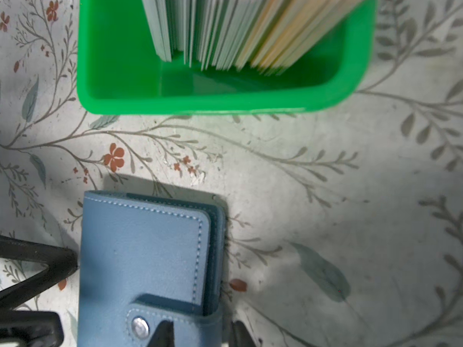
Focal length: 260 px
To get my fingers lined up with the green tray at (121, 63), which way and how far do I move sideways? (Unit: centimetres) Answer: 3.2 centimetres left.
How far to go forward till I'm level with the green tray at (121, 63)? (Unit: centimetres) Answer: 5.6 centimetres in the pointing direction.
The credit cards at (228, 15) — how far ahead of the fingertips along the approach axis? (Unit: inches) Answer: Looks like 0.9 inches.
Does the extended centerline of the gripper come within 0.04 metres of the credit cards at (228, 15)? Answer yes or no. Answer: No.
